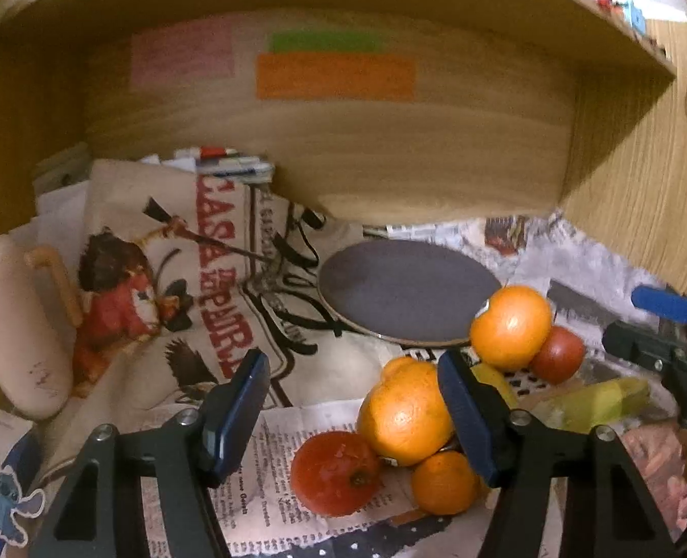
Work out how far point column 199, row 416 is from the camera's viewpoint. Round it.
0.07 m
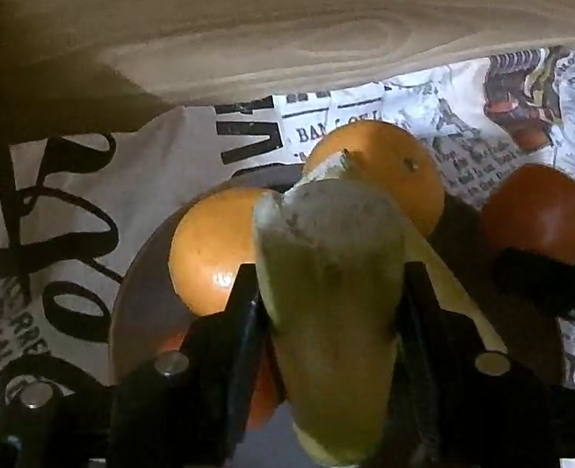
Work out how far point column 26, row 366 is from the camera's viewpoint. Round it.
0.18 m
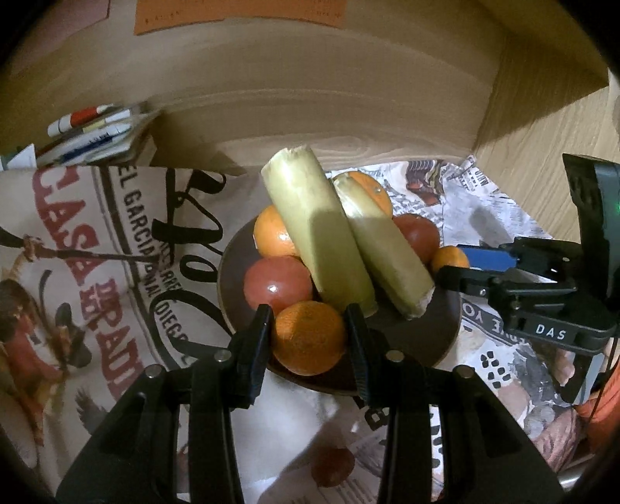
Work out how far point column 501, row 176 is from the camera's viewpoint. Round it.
0.31 m
